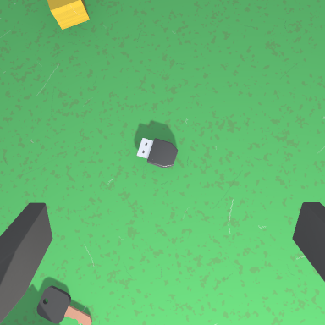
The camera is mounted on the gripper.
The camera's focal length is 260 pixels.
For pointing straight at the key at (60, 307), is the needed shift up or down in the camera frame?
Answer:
Down
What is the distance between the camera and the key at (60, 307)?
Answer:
Around 18.3 centimetres
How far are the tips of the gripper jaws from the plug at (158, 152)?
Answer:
Around 8.4 centimetres
